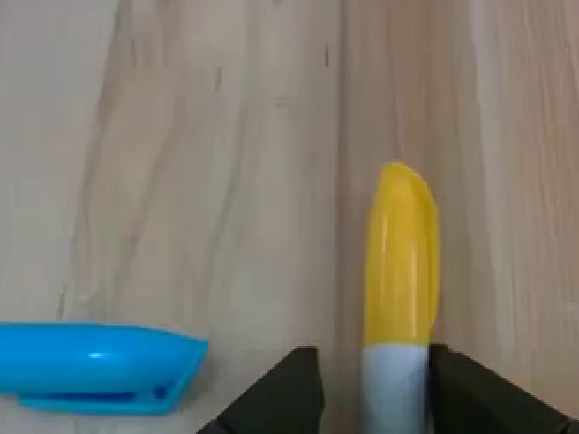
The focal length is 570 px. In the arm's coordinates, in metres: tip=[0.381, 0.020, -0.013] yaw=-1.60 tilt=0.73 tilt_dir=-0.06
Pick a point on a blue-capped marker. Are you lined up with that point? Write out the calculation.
Blue-capped marker: at (83, 360)
Spot straight below the gripper: (377, 376)
Offset right in the picture ≈ -0.052 m
Offset up in the picture ≈ -0.001 m
Picture right, in the arm's axes = (cos(yaw), sin(yaw)) = (cos(-1.60), sin(-1.60)) = (-0.029, -1.000)
Picture up, in the arm's axes = (-sin(yaw), cos(yaw)) = (1.000, -0.029)
Move = offset right × picture right + offset up × picture up = -0.052 × (-0.029, -1.000) + (-0.001) × (1.000, -0.029) = (0.001, 0.052) m
Goal = tip + move = (0.381, 0.020) + (0.001, 0.052) = (0.382, 0.072) m
Distance to move = √(0.001² + 0.052²) = 0.052 m
Lined up (within 0.02 m)? 0.052 ≥ 0.02, so no
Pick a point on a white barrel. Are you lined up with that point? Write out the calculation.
White barrel: at (396, 431)
Spot straight below the gripper: (377, 376)
Offset right in the picture ≈ 0.001 m
Offset up in the picture ≈ -0.011 m
Picture right, in the arm's axes = (cos(yaw), sin(yaw)) = (cos(-1.60), sin(-1.60)) = (-0.029, -1.000)
Picture up, in the arm's axes = (-sin(yaw), cos(yaw)) = (1.000, -0.029)
Move = offset right × picture right + offset up × picture up = 0.001 × (-0.029, -1.000) + (-0.011) × (1.000, -0.029) = (-0.011, -0.001) m
Goal = tip + move = (0.381, 0.020) + (-0.011, -0.001) = (0.370, 0.019) m
Distance to move = √((-0.011)² + (-0.001)²) = 0.011 m
Lined up (within 0.02 m)? 0.011 < 0.02, so yes
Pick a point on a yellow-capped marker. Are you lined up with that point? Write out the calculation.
Yellow-capped marker: at (401, 256)
Spot straight below the gripper: (377, 376)
Offset right in the picture ≈ 0.003 m
Offset up in the picture ≈ 0.020 m
Picture right, in the arm's axes = (cos(yaw), sin(yaw)) = (cos(-1.60), sin(-1.60)) = (-0.029, -1.000)
Picture up, in the arm's axes = (-sin(yaw), cos(yaw)) = (1.000, -0.029)
Move = offset right × picture right + offset up × picture up = 0.003 × (-0.029, -1.000) + 0.020 × (1.000, -0.029) = (0.020, -0.004) m
Goal = tip + move = (0.381, 0.020) + (0.020, -0.004) = (0.401, 0.016) m
Distance to move = √(0.020² + (-0.004)²) = 0.02040 m
Lined up (within 0.02 m)? 0.02040 ≥ 0.02, so no
